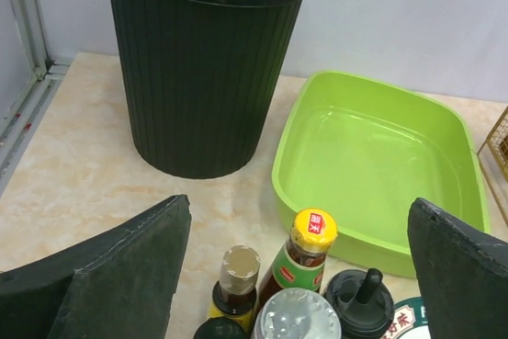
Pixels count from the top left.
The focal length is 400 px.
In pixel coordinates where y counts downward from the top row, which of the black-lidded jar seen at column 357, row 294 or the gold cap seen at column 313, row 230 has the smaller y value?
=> The gold cap.
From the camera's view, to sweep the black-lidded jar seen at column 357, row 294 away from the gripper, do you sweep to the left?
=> No.
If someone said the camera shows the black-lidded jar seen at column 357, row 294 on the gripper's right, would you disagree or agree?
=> Agree.
